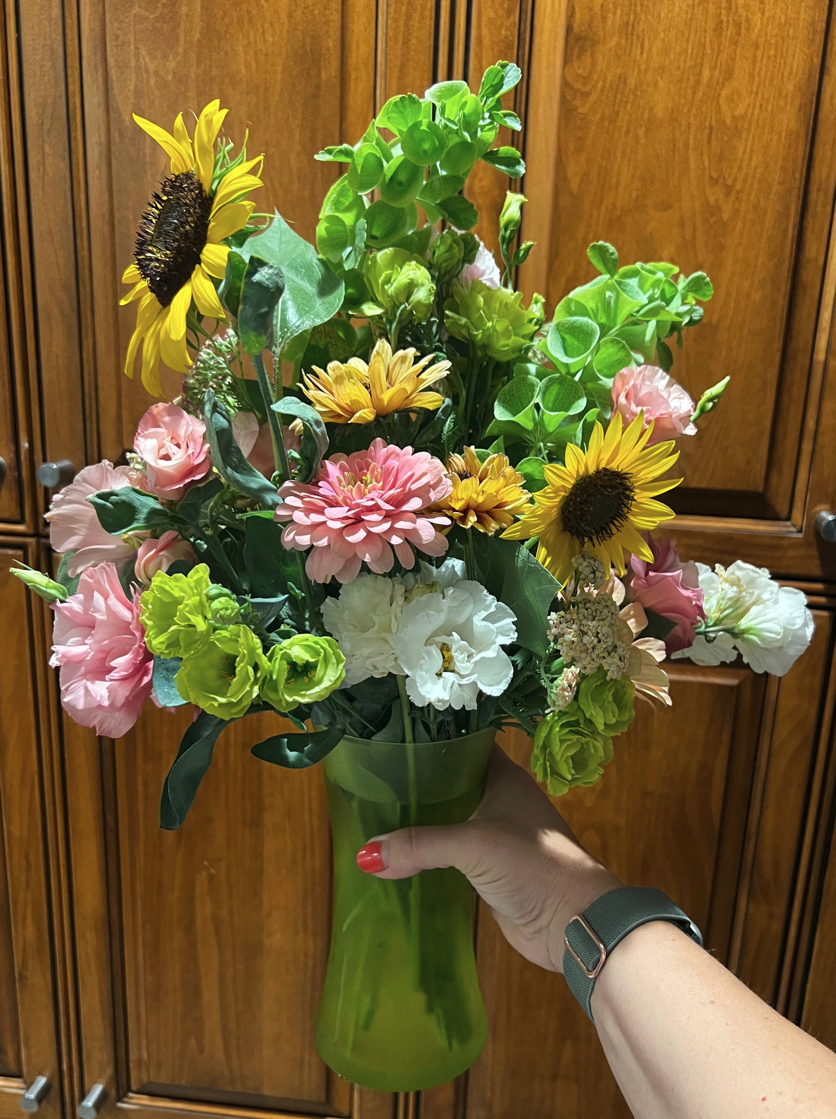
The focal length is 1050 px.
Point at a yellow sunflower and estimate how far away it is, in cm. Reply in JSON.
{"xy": [185, 242], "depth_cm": 55.5}
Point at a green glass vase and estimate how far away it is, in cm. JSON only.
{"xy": [403, 920], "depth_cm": 69.7}
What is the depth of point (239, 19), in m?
0.96
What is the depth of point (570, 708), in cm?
58.0
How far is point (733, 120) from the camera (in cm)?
93.8
